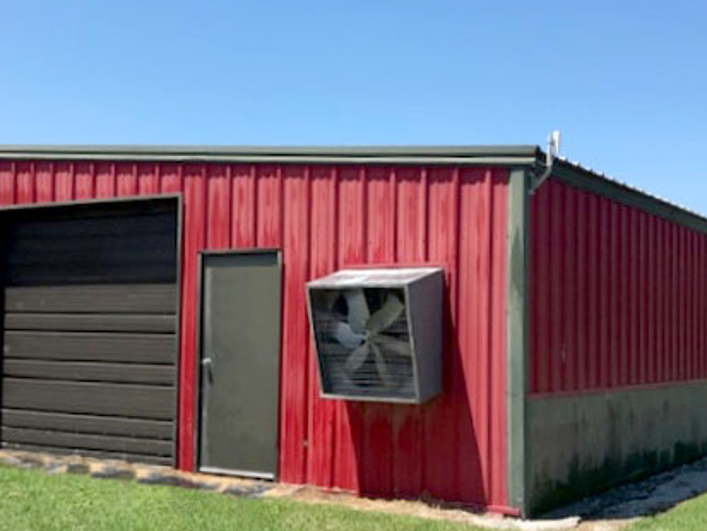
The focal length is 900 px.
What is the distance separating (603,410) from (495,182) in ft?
10.8

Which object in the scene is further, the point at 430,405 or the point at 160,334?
the point at 160,334

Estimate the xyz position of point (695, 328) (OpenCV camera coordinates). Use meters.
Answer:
(5.10, 0.93, 13.14)

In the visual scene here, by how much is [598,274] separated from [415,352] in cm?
299

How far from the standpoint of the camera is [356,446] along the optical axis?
921 cm

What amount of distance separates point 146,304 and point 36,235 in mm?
1965

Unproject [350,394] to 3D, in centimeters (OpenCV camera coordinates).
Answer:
(-3, 124, 867)

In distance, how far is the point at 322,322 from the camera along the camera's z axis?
8.74 m

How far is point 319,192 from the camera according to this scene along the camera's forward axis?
31.6ft

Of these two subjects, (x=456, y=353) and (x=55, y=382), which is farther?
(x=55, y=382)

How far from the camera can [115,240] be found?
11167 millimetres

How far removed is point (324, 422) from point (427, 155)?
2945 millimetres

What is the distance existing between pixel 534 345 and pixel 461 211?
1496 mm

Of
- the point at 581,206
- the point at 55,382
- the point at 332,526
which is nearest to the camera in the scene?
the point at 332,526

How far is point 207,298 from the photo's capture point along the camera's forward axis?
10287 mm

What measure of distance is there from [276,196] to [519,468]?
3882 mm

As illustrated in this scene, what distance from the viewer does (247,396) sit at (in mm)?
9927

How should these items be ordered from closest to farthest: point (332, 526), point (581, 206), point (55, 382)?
point (332, 526) → point (581, 206) → point (55, 382)

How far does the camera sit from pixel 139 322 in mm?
10921

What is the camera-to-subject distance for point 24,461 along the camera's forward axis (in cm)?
1076

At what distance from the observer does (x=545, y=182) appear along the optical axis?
8954mm

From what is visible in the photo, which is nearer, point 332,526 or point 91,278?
point 332,526

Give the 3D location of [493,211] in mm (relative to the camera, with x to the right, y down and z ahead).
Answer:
(1356, -521, 8679)
